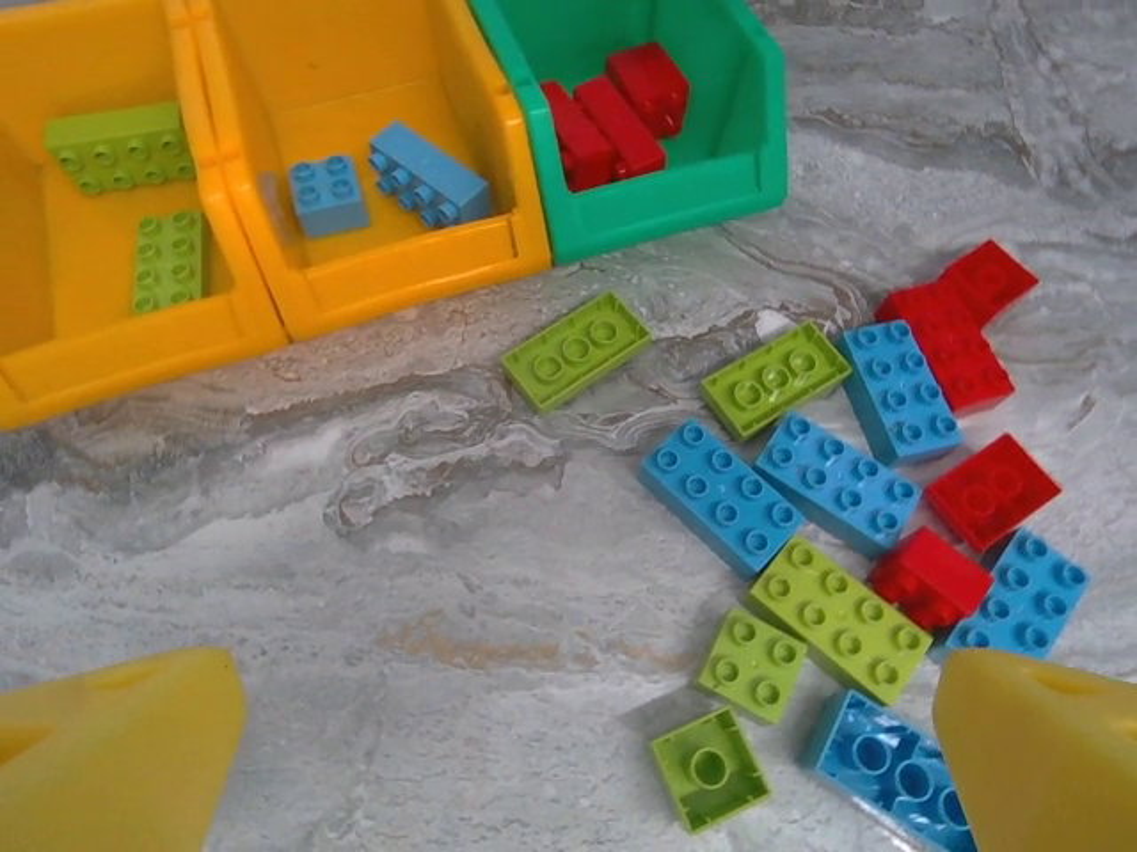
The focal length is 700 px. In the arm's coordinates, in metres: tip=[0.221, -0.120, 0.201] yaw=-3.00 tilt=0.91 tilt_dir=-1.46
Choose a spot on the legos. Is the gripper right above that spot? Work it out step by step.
Legos: pixel (837, 497)
Going straight down, the gripper lands at: (573, 745)
Error right in the image ≈ 0.107 m
Error up in the image ≈ 0.091 m
Image right, in the arm's axes = (cos(yaw), sin(yaw)) = (cos(-3.00), sin(-3.00)) = (-0.990, -0.141)
Image up, in the arm's axes = (-sin(yaw), cos(yaw)) = (0.141, -0.990)
Move = error right · image right + error up · image up = 0.107 · (-0.990, -0.141) + 0.091 · (0.141, -0.990) = (-0.093, -0.105) m
Goal = tip + move = (0.221, -0.120) + (-0.093, -0.105) = (0.128, -0.225) m
Length of the move = √((-0.093)² + (-0.105)²) = 0.140 m
Lined up (within 0.02 m)? 0.140 ≥ 0.02, so no
